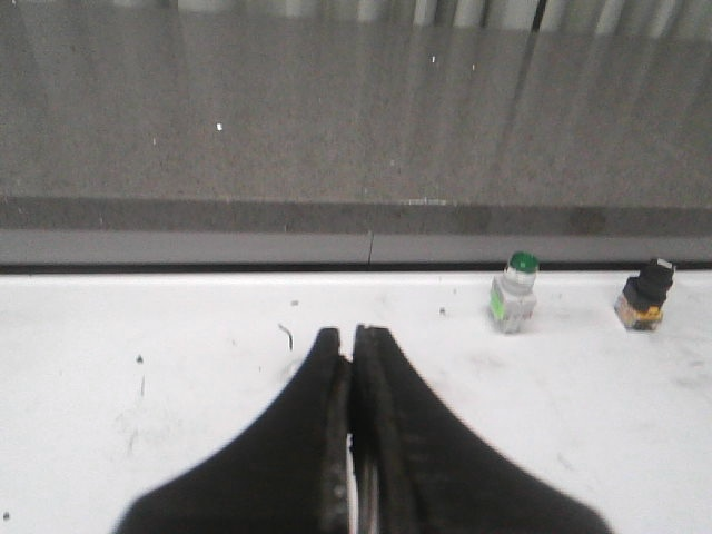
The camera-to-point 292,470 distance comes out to 6.6 centimetres.
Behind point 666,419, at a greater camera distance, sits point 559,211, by 8.8 centimetres.
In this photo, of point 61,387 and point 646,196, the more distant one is point 646,196.
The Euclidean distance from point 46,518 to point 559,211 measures 48.7 centimetres.
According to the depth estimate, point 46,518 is 35.3 centimetres from the camera.
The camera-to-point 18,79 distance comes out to 67.4 centimetres.
